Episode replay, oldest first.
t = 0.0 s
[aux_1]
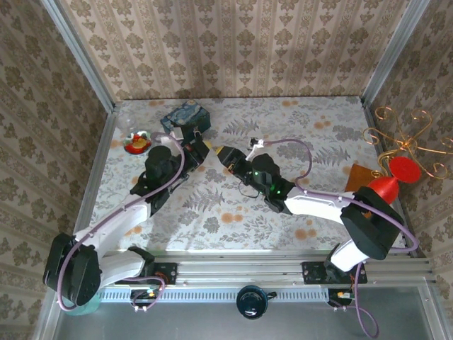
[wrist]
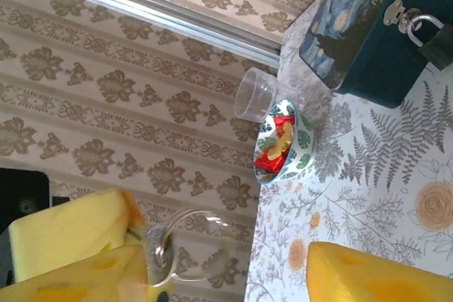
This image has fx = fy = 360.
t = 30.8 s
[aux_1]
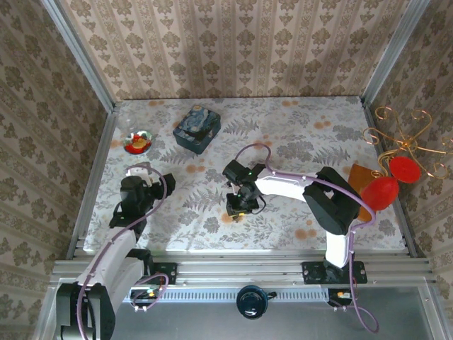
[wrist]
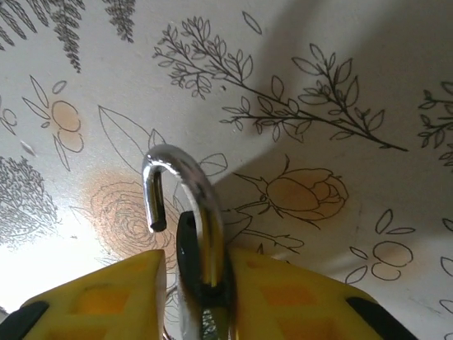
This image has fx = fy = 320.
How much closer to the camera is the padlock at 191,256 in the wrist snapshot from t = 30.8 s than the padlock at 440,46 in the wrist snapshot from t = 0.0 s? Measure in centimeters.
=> 22.4 cm
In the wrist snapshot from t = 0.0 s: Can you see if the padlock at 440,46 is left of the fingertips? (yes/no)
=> No
